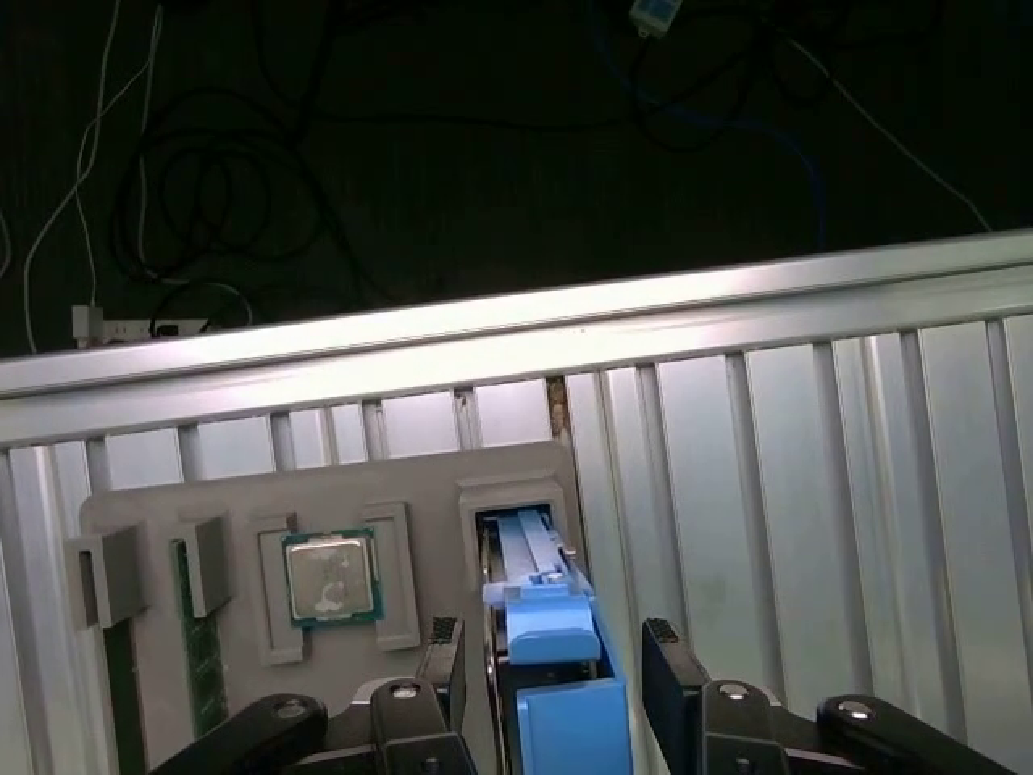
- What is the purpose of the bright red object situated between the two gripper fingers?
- The object between the gripper fingers is blue, not red, and its purpose is not evident from the picture.
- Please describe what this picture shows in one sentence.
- A black two-fingered gripper is positioned over a grooved metal surface, where a grey holder carries a square processor chip, green circuit boards and a blue object, with loose cables in the dark area beyond.
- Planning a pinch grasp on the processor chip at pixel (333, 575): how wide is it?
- About 3.5 cm.
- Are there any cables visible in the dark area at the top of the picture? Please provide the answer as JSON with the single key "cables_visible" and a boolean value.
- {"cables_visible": true}
